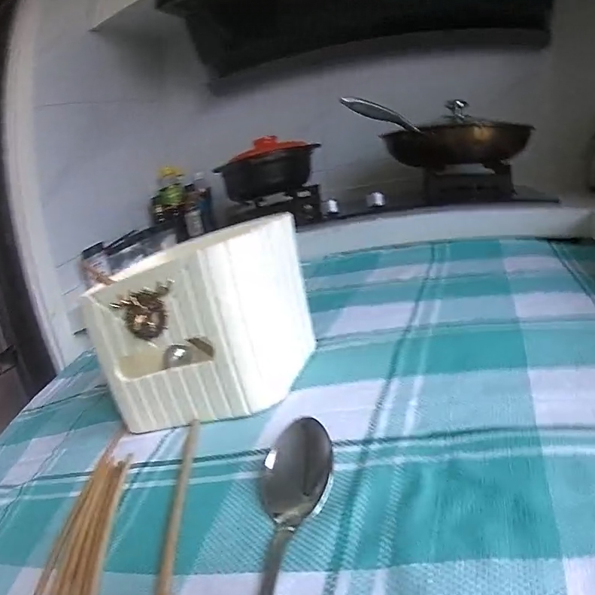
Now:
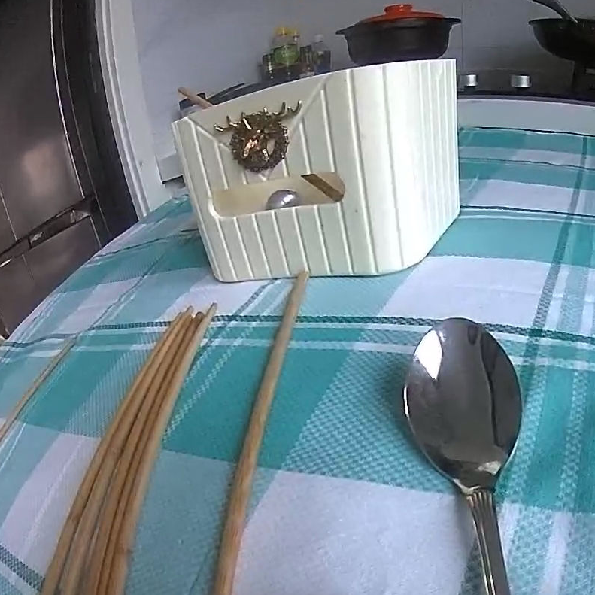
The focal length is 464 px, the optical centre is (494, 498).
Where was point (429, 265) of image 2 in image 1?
[290, 400]
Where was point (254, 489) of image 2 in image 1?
[173, 590]
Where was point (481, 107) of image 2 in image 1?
[340, 234]
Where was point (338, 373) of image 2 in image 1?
[224, 499]
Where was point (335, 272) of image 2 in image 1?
[218, 417]
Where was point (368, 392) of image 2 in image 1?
[246, 510]
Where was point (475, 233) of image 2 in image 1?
[327, 364]
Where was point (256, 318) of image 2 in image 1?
[163, 463]
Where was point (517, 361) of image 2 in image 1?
[351, 467]
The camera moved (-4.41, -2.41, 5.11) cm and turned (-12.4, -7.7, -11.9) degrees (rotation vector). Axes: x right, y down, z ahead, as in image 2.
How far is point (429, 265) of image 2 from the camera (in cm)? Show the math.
In image 1: (290, 400)
Lens distortion: too large to triangulate
Depth by eye: about 24.6 cm
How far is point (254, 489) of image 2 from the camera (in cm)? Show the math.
In image 1: (173, 590)
Lens distortion: too large to triangulate
Depth by eye: about 15.1 cm
